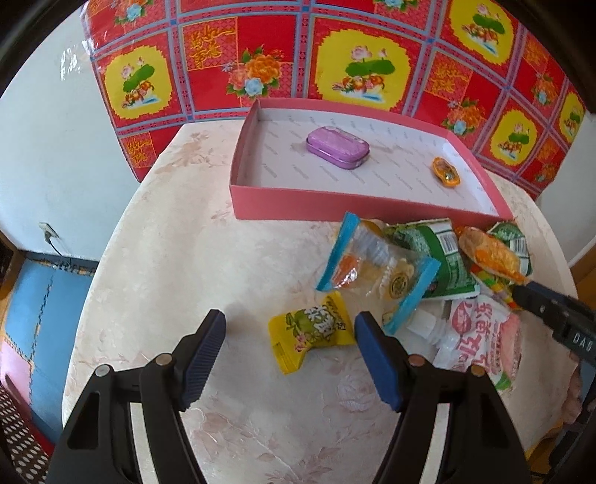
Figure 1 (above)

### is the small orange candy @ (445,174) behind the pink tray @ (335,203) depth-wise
yes

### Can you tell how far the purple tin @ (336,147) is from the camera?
approx. 19.1 centimeters

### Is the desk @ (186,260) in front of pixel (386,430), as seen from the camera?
no

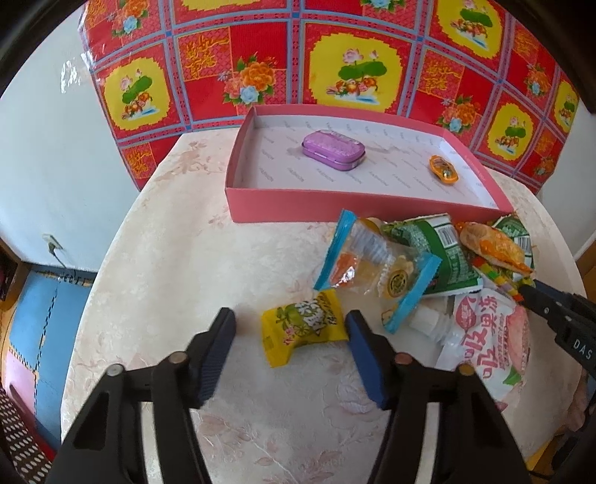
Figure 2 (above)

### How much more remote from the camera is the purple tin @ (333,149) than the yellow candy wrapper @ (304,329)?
approx. 8.8 centimeters

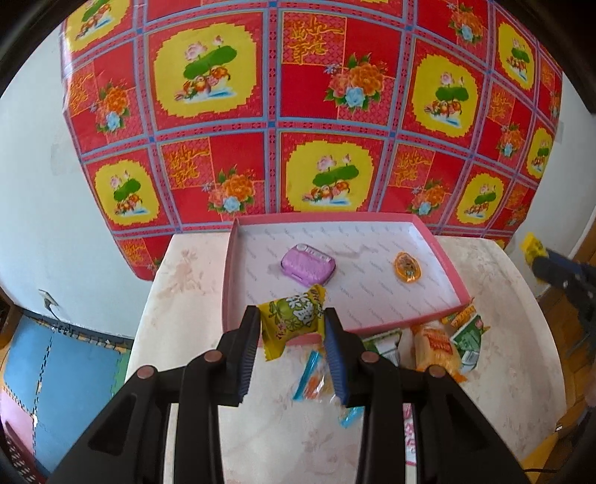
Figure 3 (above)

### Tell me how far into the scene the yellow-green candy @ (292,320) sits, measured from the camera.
approx. 11.1 centimeters

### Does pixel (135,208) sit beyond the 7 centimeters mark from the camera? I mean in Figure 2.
yes

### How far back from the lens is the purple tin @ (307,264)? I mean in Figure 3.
approx. 25.6 centimeters

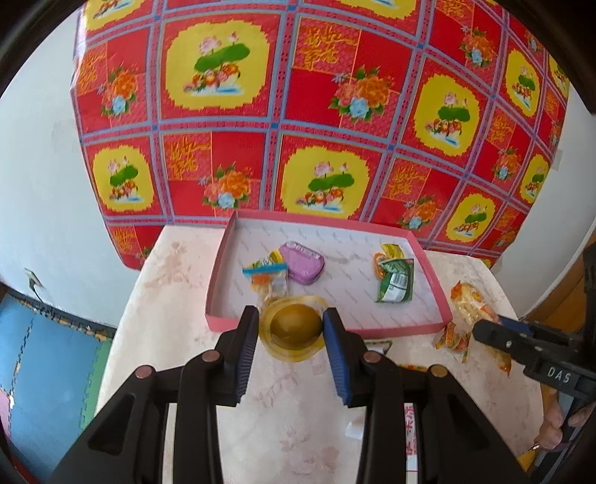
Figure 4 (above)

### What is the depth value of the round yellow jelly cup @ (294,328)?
approx. 10.9 centimeters

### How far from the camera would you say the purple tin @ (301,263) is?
approx. 26.6 centimeters

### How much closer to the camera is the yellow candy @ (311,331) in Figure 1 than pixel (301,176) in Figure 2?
8.9 centimeters

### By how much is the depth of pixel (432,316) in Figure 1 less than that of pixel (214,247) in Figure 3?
18.6 centimeters

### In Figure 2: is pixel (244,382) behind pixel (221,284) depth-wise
no

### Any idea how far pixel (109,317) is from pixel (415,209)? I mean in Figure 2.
approx. 22.7 centimeters

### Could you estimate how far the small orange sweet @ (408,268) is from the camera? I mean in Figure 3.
approx. 25.6 centimeters

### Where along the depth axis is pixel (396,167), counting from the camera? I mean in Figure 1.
approx. 21.0 centimeters

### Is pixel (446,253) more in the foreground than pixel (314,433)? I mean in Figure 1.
no

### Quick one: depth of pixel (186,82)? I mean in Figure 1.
approx. 20.1 centimeters

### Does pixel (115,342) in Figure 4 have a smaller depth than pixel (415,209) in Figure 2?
no

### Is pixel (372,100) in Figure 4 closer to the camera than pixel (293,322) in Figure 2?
no

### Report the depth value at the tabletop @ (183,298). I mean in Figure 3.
approx. 23.7 centimeters

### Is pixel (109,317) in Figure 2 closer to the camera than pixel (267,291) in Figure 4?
yes

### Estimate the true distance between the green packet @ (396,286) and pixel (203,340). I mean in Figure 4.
approx. 22.0 centimeters

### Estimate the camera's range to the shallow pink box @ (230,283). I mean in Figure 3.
approx. 24.2 centimeters

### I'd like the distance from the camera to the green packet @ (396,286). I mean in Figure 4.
approx. 24.7 centimeters

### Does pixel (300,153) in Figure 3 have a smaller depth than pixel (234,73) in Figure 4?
no

